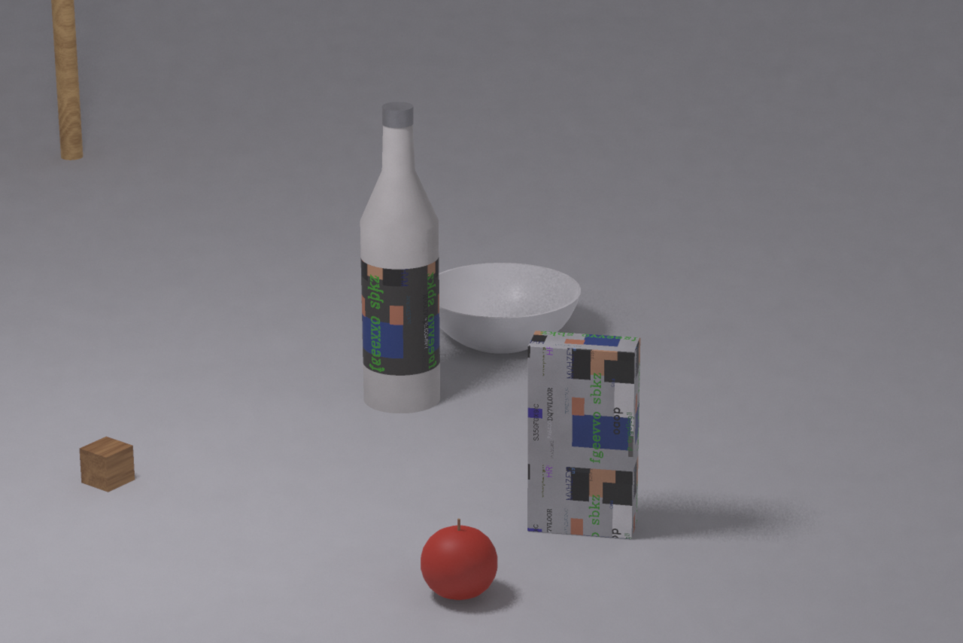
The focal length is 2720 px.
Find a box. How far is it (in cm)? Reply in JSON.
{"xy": [583, 434], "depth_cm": 236.4}
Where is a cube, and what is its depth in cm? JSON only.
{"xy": [107, 464], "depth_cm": 248.0}
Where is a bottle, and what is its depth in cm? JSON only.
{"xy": [399, 278], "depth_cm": 260.9}
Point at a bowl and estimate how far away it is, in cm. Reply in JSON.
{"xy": [504, 297], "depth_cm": 289.2}
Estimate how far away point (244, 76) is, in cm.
378.7
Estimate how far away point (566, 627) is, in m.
2.237
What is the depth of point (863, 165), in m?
3.397
